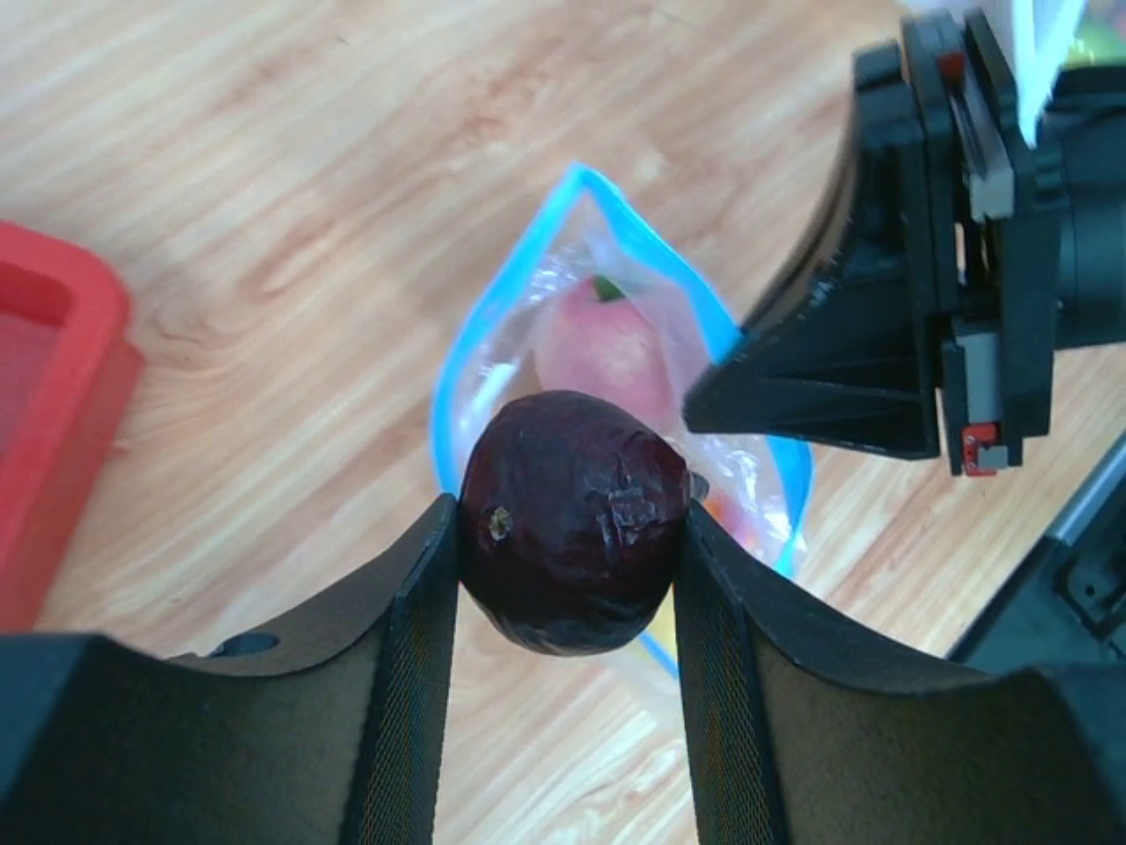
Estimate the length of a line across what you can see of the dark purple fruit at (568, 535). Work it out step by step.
Physical size ≈ 5.0 cm
Edges: (541, 652), (600, 400)
Size in pixels = √((600 − 541)² + (652 − 400)²) = 259 px
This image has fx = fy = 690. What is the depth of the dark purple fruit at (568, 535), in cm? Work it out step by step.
Distance = focal length × physical size ÷ size in pixels = 690 × 5.0 ÷ 259 = 13.3 cm
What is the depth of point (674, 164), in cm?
36.3
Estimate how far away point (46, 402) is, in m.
0.213
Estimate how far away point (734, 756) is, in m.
0.089
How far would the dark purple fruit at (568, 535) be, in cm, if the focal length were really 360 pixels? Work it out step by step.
Distance = focal length × physical size ÷ size in pixels = 360 × 5.0 ÷ 259 = 6.9 cm
